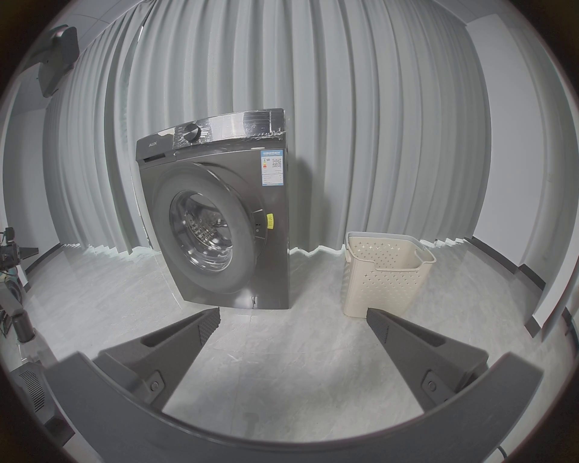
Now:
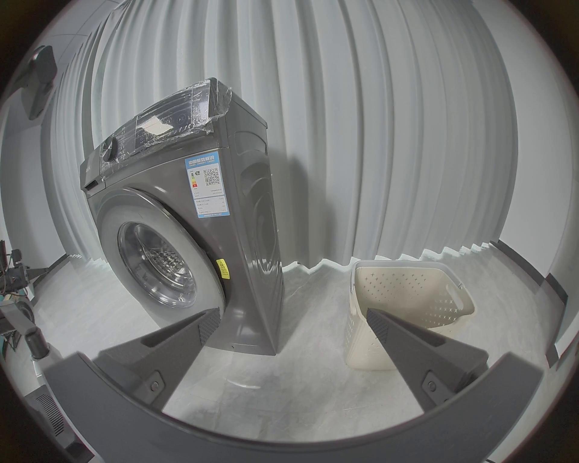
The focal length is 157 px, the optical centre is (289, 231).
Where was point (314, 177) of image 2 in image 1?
[316, 176]
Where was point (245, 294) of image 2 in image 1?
[280, 241]
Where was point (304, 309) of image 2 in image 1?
[307, 279]
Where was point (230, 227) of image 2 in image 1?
[281, 192]
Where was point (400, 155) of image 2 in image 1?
[381, 163]
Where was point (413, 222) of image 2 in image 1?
[392, 216]
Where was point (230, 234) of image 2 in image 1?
[281, 197]
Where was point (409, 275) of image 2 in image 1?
[386, 245]
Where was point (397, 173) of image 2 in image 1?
[379, 176]
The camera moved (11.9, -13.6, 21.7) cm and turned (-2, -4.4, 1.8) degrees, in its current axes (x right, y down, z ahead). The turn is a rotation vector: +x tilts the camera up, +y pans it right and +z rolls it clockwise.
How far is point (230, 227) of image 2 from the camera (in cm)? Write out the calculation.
Match in image 1: (281, 192)
Lens distortion: small
Corrected for the turn = (281, 192) rotated by (2, 4.4, -1.8) degrees = (292, 186)
Parallax in x = 292 - 230 = 62 px
Pixels from centre = 292 - 289 = 3 px
Depth = (focal length * move right - pixels from centre * move ahead) / parallax = (157 * 11.9 - 3 * 21.7) / 62 = (1868.3 - 65.1) / 62 = 1803.2 / 62 = 29.1 cm
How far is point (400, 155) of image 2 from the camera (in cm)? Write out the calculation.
Match in image 1: (381, 163)
Lens distortion: too large to triangulate
Depth ~ 69.9 cm
